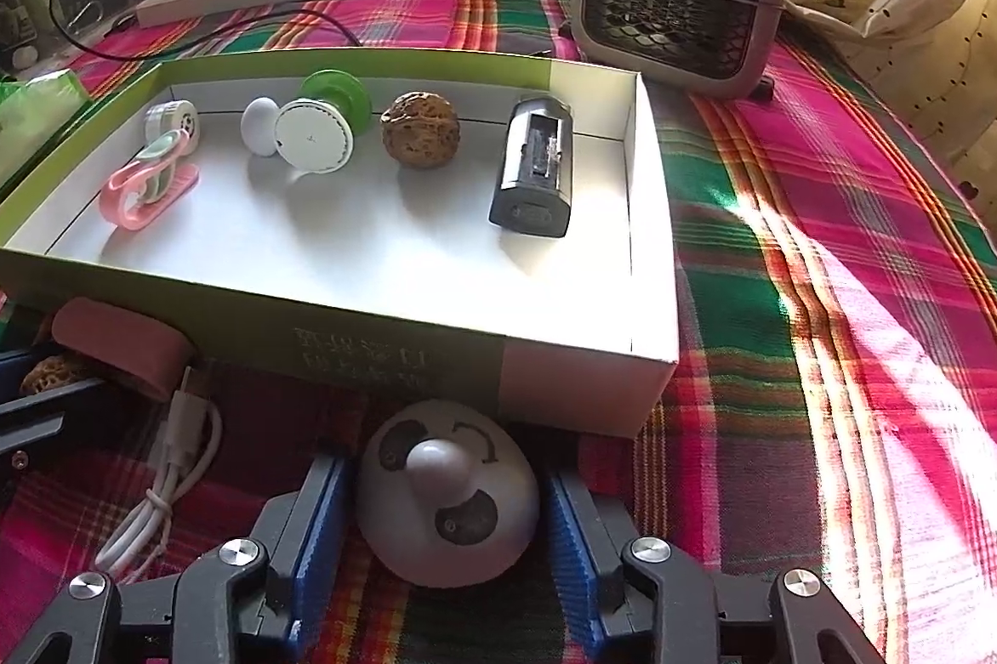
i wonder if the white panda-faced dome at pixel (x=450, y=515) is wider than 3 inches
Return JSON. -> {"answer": false}
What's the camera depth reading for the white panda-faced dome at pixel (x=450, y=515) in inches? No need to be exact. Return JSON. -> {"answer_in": 4}
